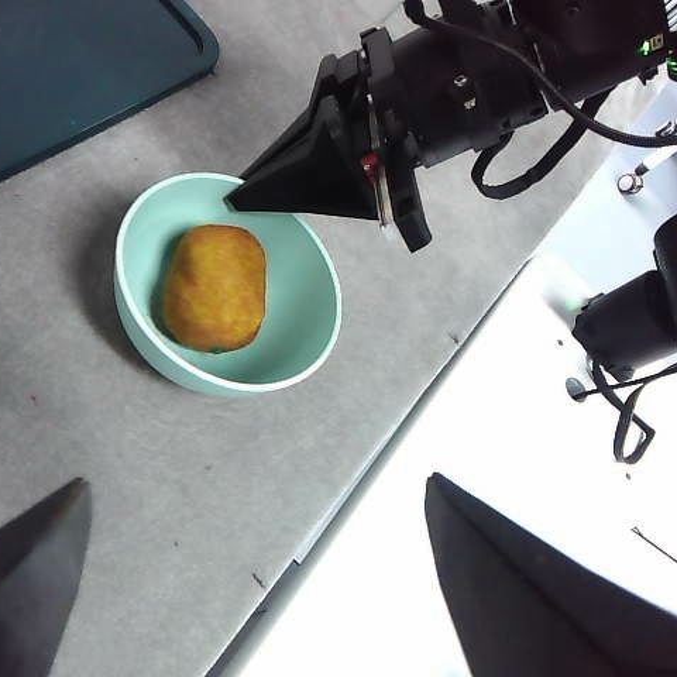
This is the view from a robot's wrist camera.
With the teal bowl @ [298, 334] fixed, is moving the gripper to the right what it would take to align them? Format: JSON
=> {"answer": true}
Can you tell me which way the gripper should slide sideways to line up with the rough brown fruit @ [213, 303]? Format: JSON
=> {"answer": "left"}
Is advancing the gripper 50 cm too little to take its fingertips up to the rough brown fruit @ [213, 303]? Format: JSON
=> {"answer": false}
